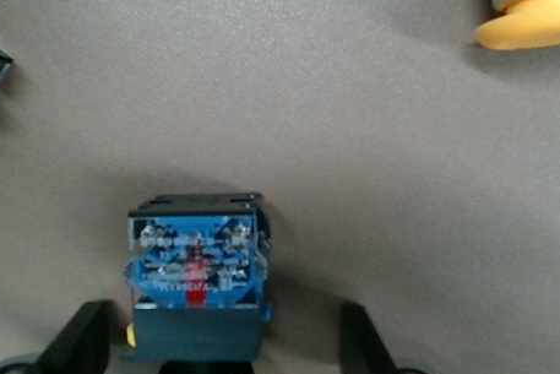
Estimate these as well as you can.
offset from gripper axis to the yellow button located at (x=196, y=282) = left: 0.5 cm / up: 3.3 cm
